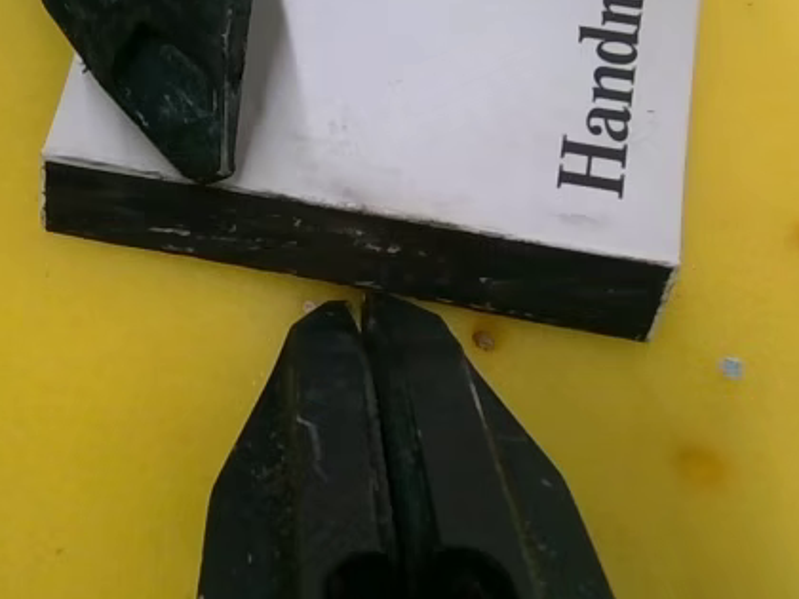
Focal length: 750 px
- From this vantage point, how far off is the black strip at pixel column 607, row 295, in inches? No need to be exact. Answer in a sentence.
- The black strip at pixel column 607, row 295 lies at roughly 4 inches from the camera.
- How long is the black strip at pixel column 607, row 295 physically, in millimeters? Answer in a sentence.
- In the real world, the longest dimension of the black strip at pixel column 607, row 295 is about 82 millimeters.
